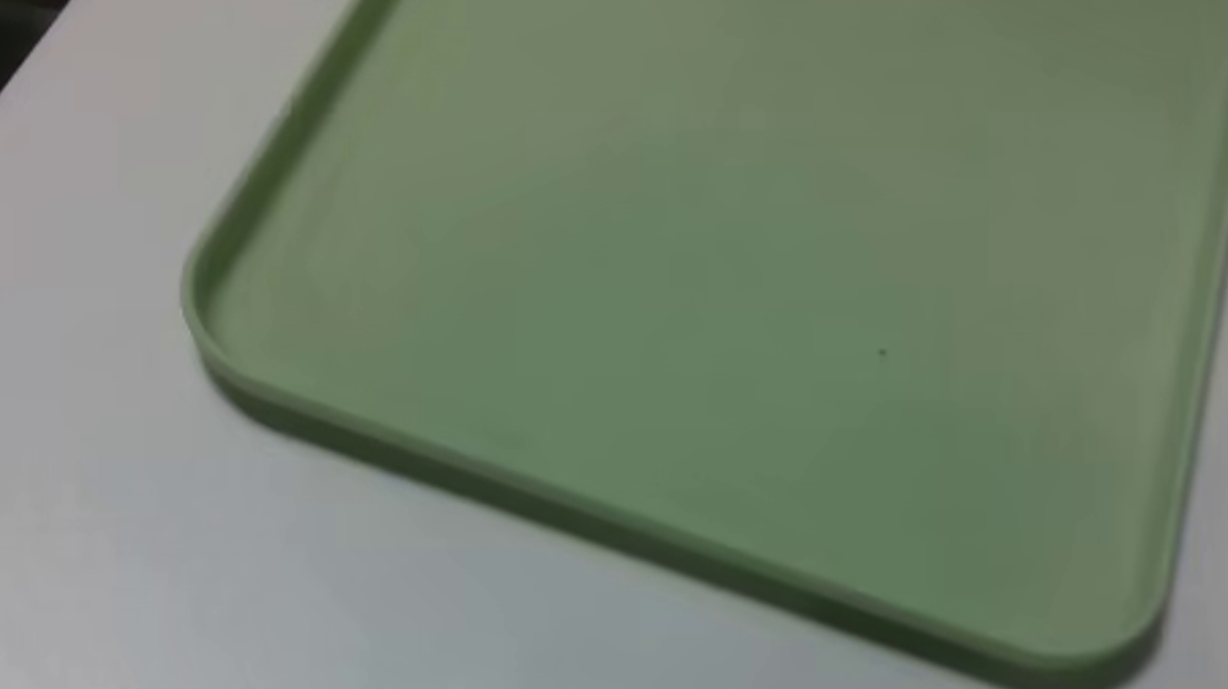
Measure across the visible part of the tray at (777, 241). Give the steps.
True size ≈ 26.2 cm
Opposite edges: (262, 155), (1216, 326)
Apparent size = √((1216 - 262)² + (326 - 155)²) = 969 px
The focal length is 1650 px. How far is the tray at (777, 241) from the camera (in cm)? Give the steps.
Distance = focal length · true size / apparent size = 1650 · 26.2 / 969 = 44.6 cm
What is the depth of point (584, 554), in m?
0.41
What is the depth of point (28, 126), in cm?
45.3
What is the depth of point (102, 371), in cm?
41.6
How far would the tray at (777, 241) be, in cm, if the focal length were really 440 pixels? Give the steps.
Distance = focal length · true size / apparent size = 440 · 26.2 / 969 = 11.9 cm
